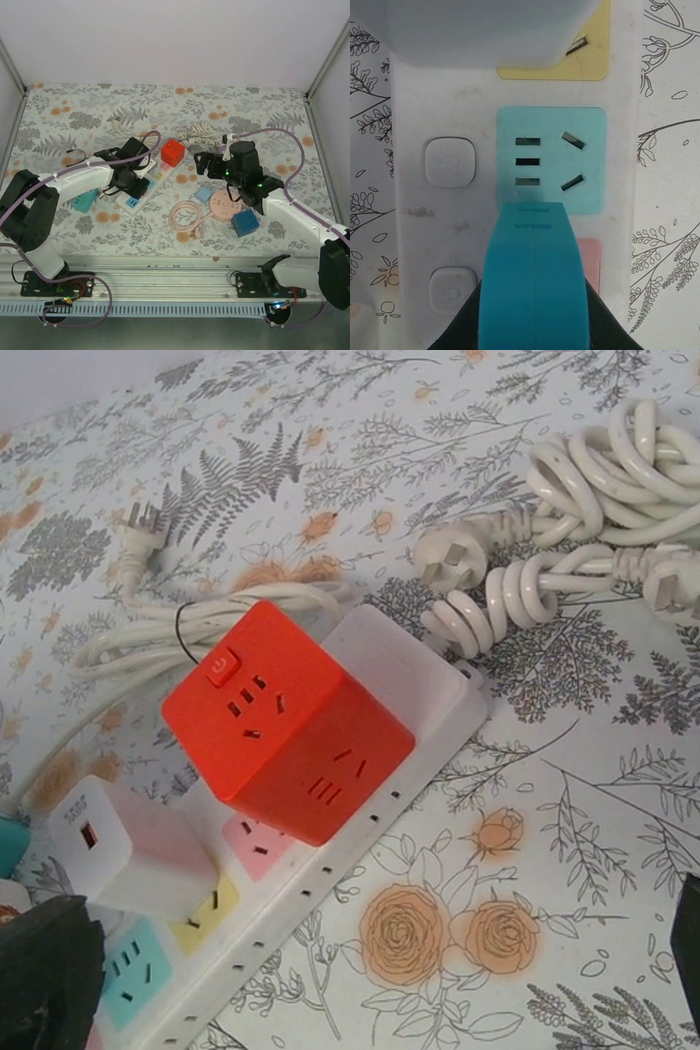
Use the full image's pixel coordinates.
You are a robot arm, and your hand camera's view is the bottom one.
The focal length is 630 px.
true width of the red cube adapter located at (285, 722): 0.06 m
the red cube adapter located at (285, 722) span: 0.08 m
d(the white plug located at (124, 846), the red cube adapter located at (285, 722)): 0.08 m
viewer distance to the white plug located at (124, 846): 0.23 m
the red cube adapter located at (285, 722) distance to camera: 0.20 m
